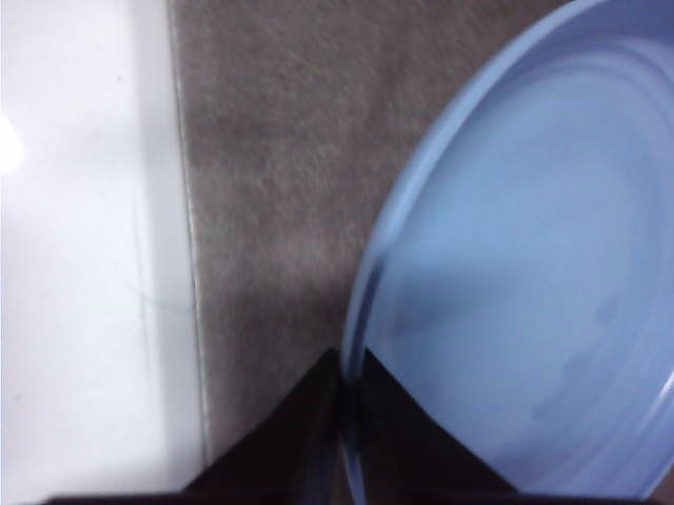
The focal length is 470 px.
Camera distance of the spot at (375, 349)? 13.2 cm.
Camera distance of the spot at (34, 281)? 14.8 cm.
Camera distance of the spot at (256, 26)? 17.4 cm.
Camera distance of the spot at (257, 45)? 17.4 cm.
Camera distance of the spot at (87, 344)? 15.5 cm.
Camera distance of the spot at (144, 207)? 16.0 cm.
